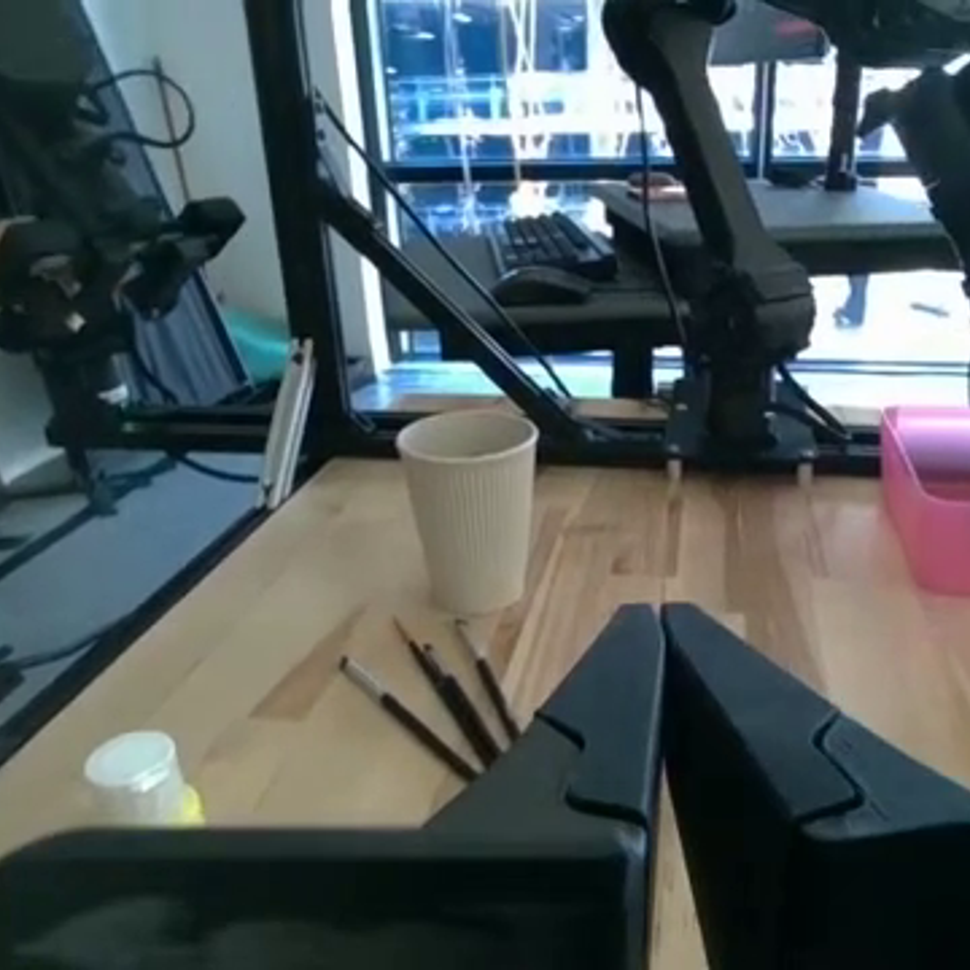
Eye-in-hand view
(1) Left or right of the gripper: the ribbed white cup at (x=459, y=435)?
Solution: left
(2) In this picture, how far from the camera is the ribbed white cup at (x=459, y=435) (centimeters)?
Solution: around 54.7 cm
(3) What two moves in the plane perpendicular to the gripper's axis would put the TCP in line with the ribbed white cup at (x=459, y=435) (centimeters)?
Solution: left by 9.2 cm, down by 10.7 cm
